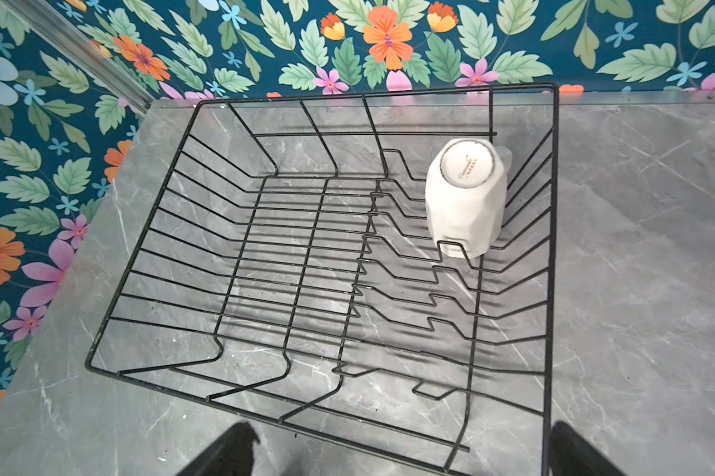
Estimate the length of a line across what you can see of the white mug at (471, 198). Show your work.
True size ≈ 7.1 cm
Endpoints: (425, 194), (505, 202)
Size in the image = √((505 - 425)² + (202 - 194)²) = 80 px
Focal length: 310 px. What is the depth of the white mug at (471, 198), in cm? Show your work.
Depth = focal length · true size / size in the image = 310 · 7.1 / 80 = 27.5 cm
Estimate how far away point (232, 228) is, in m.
0.49
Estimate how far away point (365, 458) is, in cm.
33.8
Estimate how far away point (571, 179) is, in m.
0.38
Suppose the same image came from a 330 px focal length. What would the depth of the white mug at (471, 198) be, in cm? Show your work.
Depth = focal length · true size / size in the image = 330 · 7.1 / 80 = 29.3 cm
